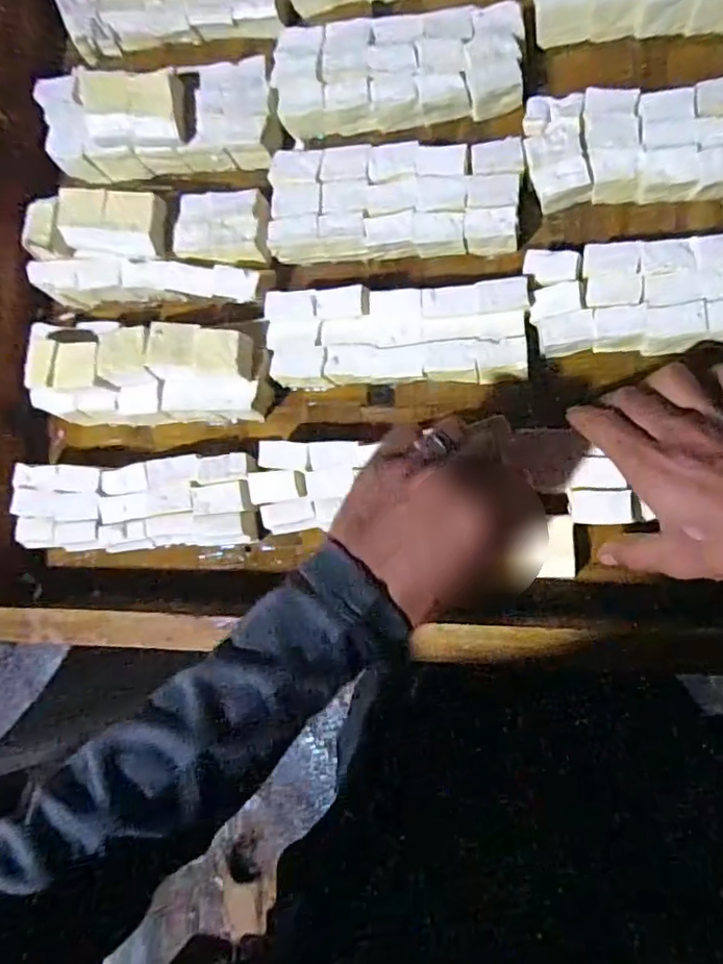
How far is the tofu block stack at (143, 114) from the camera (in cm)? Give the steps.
Edge pixels: (45, 141), (279, 124)
True span ≈ 17.0 cm
Span in the image = √((279 - 45)² + (141 - 124)²) = 235 px
Focal length ≈ 610 px
Distance from the camera = focal length × true span / span in the image = 610 × 17.0 / 235 = 44.1 cm
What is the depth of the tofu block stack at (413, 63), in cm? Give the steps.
Edge pixels: (272, 88), (523, 58)
True span ≈ 17.6 cm
Span in the image = √((523 - 272)² + (88 - 58)²) = 253 px
Distance from the camera = focal length × true span / span in the image = 610 × 17.6 / 253 = 42.4 cm
